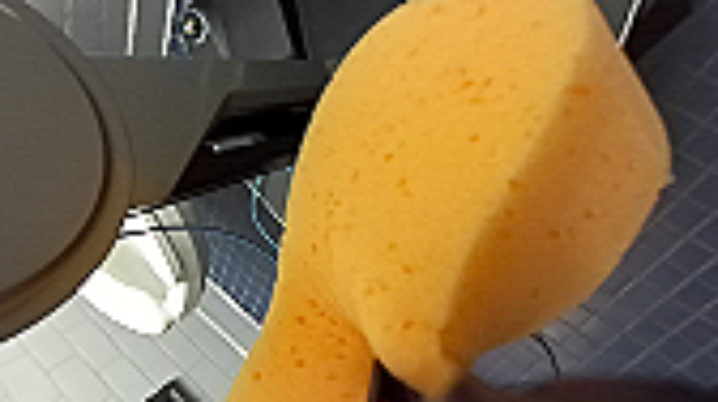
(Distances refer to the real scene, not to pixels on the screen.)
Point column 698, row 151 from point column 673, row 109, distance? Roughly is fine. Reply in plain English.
The distance of point column 698, row 151 from point column 673, row 109 is about 0.07 meters.
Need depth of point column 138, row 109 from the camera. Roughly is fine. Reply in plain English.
The distance from the camera to point column 138, row 109 comes out to 0.19 meters.
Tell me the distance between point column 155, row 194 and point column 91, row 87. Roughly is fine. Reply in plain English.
The distance separating point column 155, row 194 and point column 91, row 87 is roughly 0.07 meters.
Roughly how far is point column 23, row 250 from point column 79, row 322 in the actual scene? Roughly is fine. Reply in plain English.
Taking depth into account, point column 23, row 250 and point column 79, row 322 are 1.27 meters apart.
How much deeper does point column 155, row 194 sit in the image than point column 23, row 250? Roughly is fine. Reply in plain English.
Depth-wise, point column 155, row 194 exceeds point column 23, row 250 by 0.08 meters.
